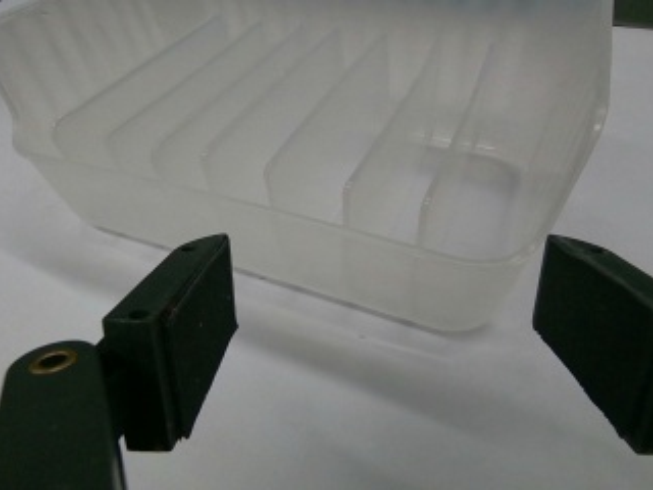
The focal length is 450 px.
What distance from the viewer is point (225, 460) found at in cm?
14.9

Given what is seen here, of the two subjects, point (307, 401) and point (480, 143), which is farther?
point (480, 143)

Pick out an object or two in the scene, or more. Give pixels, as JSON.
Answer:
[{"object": "tray", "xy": [323, 154]}]

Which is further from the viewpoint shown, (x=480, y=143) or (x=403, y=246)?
(x=480, y=143)

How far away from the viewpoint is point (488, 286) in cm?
14.0

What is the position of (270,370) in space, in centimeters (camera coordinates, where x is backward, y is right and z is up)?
(-16.9, -2.1, -4.8)

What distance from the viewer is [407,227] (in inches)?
8.38

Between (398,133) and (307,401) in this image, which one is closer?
(307,401)

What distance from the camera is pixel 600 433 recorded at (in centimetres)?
14.3

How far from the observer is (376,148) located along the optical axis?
0.15 m

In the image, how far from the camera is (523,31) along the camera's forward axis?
202 mm

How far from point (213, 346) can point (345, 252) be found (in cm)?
7.2

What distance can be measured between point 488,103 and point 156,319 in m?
0.21

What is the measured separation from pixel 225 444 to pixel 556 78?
21.2cm

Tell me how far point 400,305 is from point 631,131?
201 millimetres

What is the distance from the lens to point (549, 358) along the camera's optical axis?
0.533 feet

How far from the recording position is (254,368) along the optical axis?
0.17 metres

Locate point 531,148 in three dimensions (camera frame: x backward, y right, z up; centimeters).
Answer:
(-22.9, 10.8, 5.1)
